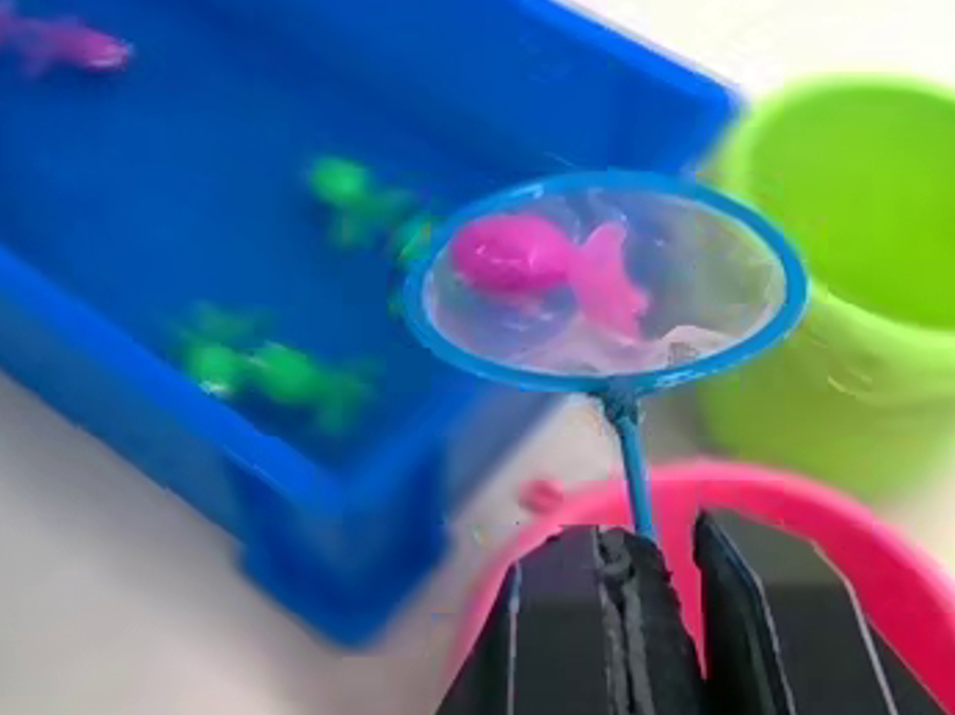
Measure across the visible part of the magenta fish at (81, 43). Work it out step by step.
Real size ≈ 3.5 cm
Edges: (23, 48), (125, 41)
Size in the image = √((125 − 23)² + (48 − 41)²) = 102 px
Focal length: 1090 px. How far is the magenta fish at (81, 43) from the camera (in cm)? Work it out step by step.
Depth = focal length × real size / size in the image = 1090 × 3.5 / 102 = 37.4 cm
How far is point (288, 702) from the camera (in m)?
0.284
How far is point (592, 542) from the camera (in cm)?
8.1
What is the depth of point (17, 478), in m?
0.311
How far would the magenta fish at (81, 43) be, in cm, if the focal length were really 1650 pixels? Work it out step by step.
Depth = focal length × real size / size in the image = 1650 × 3.5 / 102 = 56.6 cm
